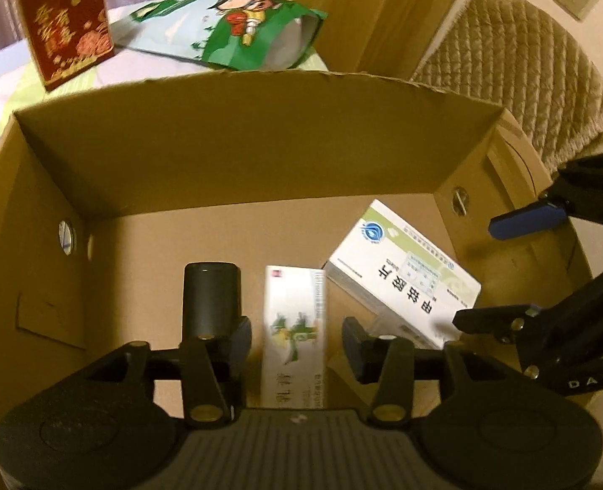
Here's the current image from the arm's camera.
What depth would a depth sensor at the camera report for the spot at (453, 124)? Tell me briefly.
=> Somewhere near 0.196 m.
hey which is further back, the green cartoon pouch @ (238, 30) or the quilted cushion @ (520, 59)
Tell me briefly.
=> The quilted cushion, I'd say.
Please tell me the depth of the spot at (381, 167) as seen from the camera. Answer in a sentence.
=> I'd say 0.238 m.
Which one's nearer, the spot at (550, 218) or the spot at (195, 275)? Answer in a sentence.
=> It's the spot at (550, 218).
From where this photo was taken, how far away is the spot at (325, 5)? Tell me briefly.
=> Depth: 0.518 m.
